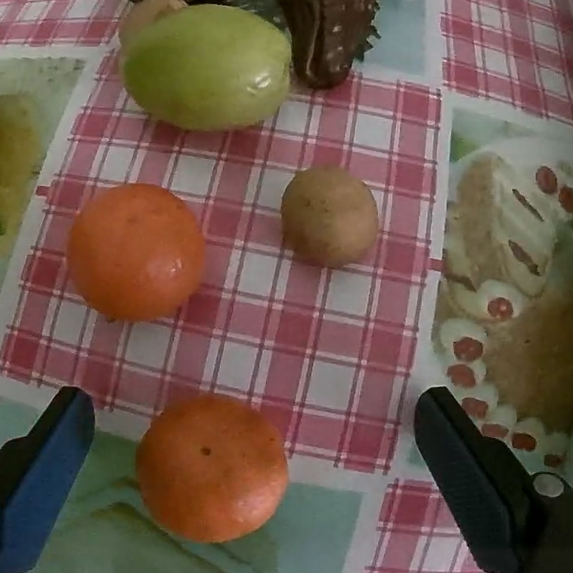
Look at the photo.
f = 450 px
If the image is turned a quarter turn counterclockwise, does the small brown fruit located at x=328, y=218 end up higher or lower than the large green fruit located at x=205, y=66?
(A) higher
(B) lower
A

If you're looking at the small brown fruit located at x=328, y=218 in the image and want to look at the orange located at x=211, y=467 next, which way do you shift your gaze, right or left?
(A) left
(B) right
A

